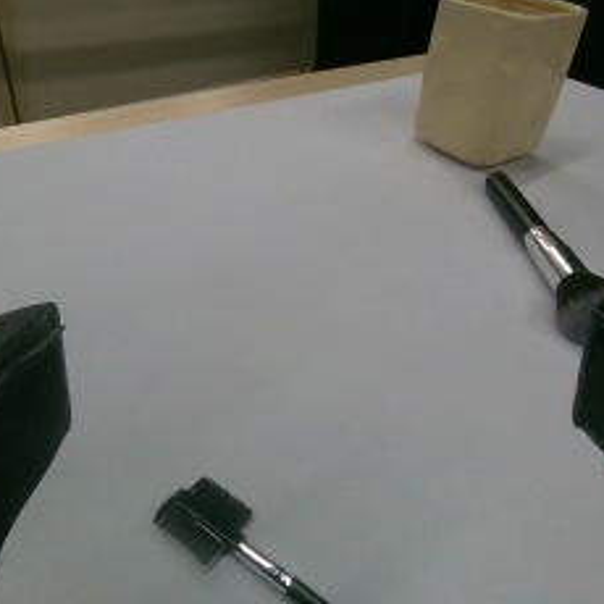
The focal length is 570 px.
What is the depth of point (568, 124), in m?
0.513
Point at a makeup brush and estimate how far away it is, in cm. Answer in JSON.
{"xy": [584, 290], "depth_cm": 27.6}
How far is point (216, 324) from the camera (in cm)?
27.8
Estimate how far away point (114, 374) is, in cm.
24.9
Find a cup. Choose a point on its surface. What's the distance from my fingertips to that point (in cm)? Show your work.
Where the fingertips would meet: pixel (314, 327), depth ≈ 11.4 cm
Cup: pixel (508, 32), depth ≈ 36.7 cm
Forward = object depth − fingertip depth = 36.7 − 11.4 = 25.3 cm
Right of the fingertips ≈ 14.8 cm
Down from the fingertips ≈ -17.4 cm
Straight-line distance = √(forward² + right² + down²) = √(25.3² + 14.8² + (-17.4)²) = 34.1 cm
